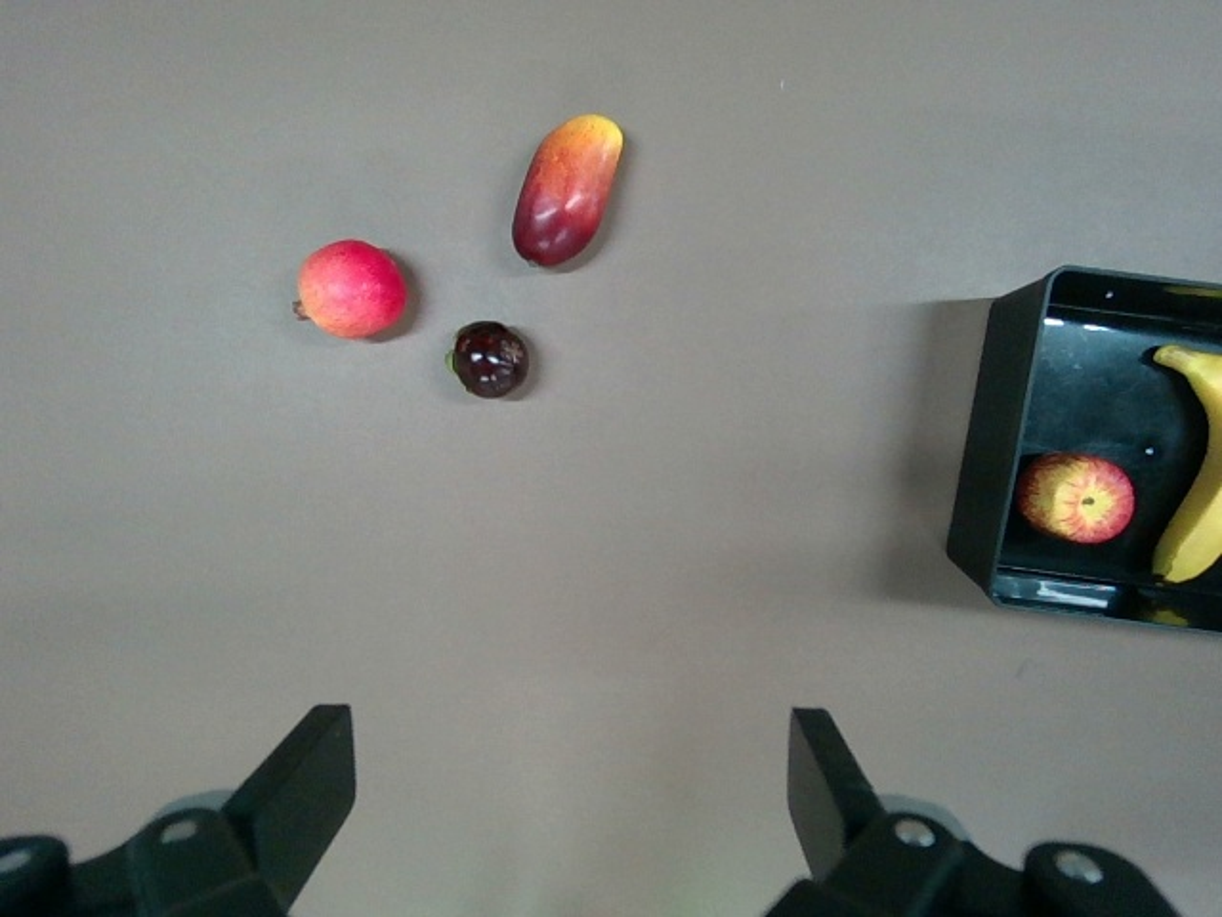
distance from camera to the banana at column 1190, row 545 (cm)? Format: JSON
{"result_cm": 58.0}

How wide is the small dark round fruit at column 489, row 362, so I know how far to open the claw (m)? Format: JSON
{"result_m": 0.062}

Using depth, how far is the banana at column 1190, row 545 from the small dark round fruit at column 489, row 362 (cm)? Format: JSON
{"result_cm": 57.0}

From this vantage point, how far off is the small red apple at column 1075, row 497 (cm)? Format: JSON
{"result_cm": 55.0}

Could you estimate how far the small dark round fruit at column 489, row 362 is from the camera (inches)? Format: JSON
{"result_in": 22.4}

